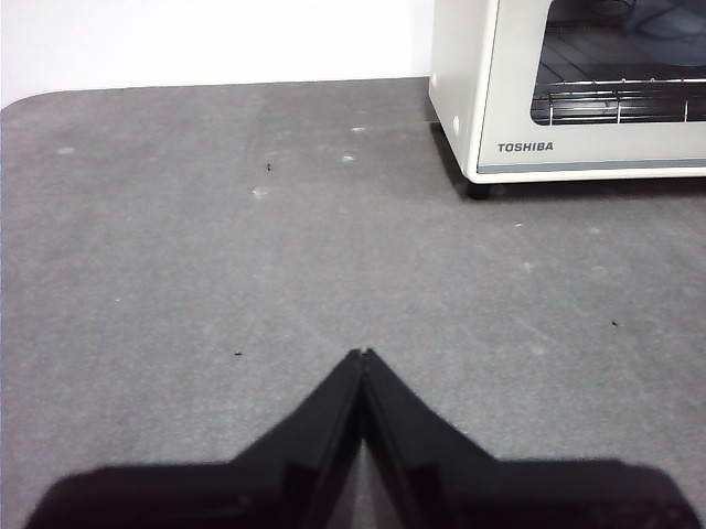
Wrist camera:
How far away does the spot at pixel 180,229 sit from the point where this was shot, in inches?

Maybe 15.0 inches.

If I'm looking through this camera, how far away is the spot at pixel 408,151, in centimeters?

Maybe 49.5 centimeters.

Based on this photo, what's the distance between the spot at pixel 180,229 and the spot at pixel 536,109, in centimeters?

Straight line: 27.6 centimeters.

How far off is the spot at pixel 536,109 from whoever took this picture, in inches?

Looks like 14.1 inches.

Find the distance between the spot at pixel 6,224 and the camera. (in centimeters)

Approximately 38.8 centimeters.

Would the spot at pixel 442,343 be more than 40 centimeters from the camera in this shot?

No.

